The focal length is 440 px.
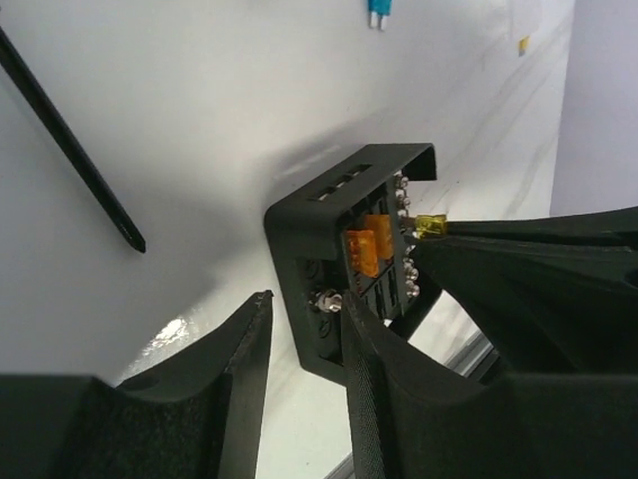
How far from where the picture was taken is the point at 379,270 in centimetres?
19.4

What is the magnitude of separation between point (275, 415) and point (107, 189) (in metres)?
0.12

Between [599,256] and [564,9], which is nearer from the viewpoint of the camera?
[599,256]

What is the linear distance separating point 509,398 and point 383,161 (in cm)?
16.5

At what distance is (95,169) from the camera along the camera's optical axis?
111mm

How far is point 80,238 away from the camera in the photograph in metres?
0.11

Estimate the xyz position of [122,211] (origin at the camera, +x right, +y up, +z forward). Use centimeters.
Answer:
(-5.4, 0.8, 11.8)

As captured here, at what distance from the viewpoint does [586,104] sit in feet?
2.06

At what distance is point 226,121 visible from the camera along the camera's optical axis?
148mm

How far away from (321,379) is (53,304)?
0.452ft

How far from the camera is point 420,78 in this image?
0.26 meters

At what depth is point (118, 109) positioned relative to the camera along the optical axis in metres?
0.12

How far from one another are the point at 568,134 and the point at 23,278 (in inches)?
28.05

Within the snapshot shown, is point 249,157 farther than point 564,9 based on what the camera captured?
No

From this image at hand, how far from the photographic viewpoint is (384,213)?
0.19 metres

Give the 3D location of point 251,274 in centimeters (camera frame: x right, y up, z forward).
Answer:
(-2.6, -1.3, 16.7)

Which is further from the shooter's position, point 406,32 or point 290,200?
point 406,32

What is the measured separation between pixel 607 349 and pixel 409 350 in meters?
0.10

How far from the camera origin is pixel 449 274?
176mm

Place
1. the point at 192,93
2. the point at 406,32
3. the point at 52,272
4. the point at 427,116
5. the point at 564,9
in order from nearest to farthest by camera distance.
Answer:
the point at 52,272 → the point at 192,93 → the point at 406,32 → the point at 427,116 → the point at 564,9

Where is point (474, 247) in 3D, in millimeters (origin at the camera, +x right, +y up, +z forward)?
(58, -3, 165)

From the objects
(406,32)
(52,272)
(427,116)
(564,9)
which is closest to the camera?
(52,272)

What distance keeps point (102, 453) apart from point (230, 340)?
0.206 ft
